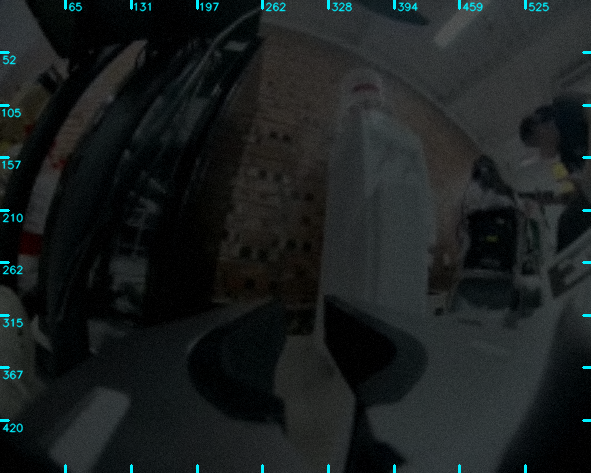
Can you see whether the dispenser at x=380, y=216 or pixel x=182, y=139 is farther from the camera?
the dispenser at x=380, y=216
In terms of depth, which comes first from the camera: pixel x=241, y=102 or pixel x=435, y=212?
pixel x=241, y=102
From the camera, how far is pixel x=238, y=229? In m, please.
about 0.667 m
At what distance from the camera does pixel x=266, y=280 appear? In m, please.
about 0.675 m
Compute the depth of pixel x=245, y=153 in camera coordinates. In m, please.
about 0.707 m
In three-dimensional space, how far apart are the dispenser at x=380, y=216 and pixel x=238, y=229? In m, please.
about 0.529 m
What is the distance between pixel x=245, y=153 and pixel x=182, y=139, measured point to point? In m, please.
about 0.496 m
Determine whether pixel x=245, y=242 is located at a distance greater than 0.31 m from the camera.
yes
